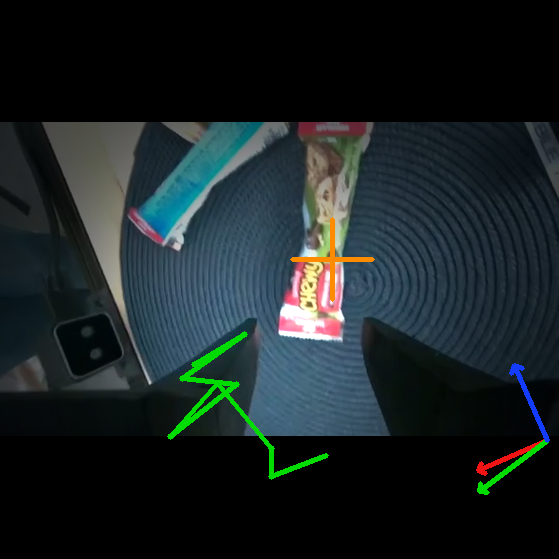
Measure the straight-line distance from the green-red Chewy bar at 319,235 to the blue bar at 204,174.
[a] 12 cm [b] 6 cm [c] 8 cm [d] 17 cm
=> c
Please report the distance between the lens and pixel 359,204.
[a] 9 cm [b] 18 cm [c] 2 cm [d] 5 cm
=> b
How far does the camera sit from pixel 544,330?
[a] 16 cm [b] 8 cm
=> a
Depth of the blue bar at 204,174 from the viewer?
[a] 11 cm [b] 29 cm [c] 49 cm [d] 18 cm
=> d
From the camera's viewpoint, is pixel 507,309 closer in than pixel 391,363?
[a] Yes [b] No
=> b
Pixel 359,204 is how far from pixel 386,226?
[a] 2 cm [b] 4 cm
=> a
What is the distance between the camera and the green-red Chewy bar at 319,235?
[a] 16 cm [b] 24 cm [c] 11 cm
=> a
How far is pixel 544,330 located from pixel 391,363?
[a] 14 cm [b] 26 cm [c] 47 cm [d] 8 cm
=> a
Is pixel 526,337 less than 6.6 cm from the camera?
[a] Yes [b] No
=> b
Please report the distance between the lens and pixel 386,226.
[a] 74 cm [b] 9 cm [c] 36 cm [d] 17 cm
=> d
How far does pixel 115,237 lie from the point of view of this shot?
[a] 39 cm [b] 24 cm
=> b
